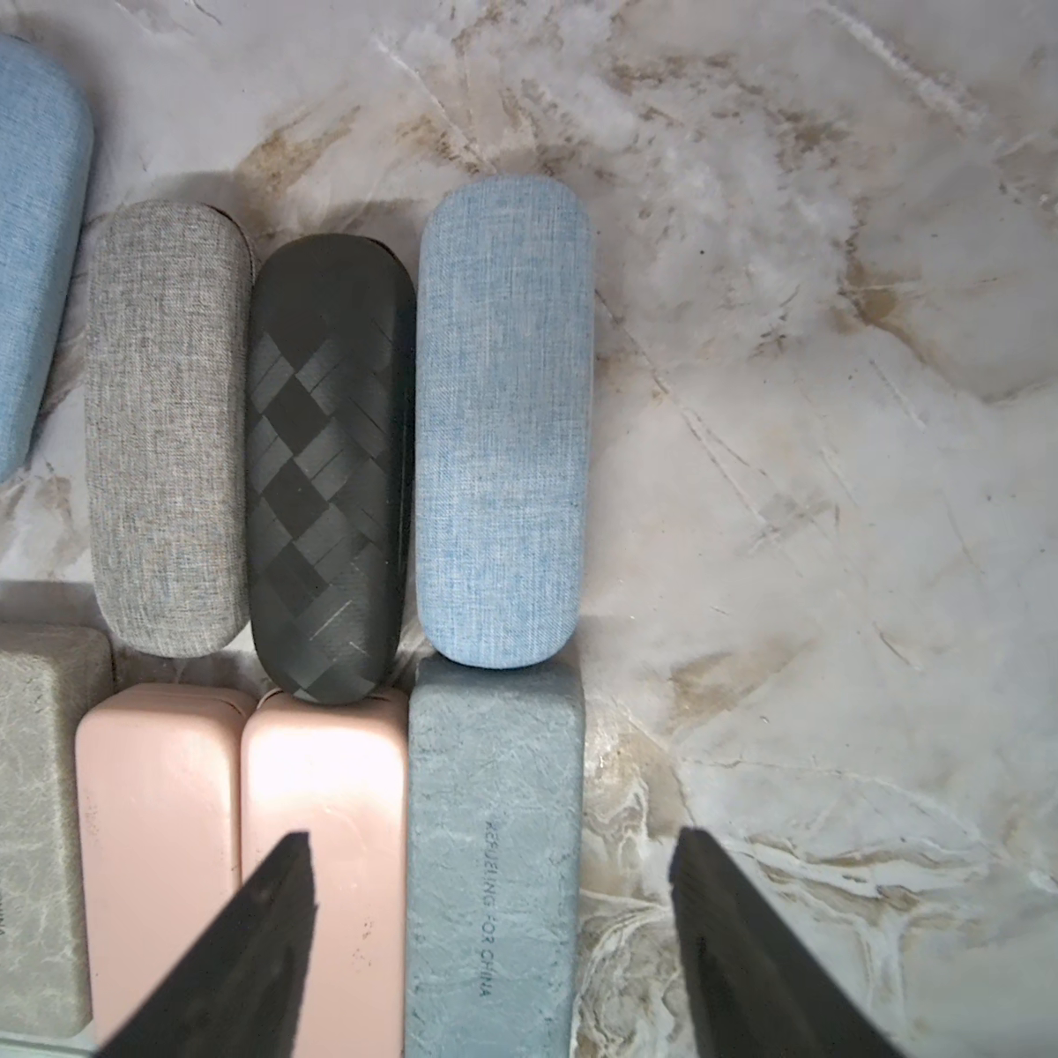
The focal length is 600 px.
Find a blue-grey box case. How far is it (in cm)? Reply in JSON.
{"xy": [492, 869], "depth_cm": 21.9}
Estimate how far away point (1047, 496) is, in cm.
21.5
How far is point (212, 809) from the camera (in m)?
0.235
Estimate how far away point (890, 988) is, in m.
0.242
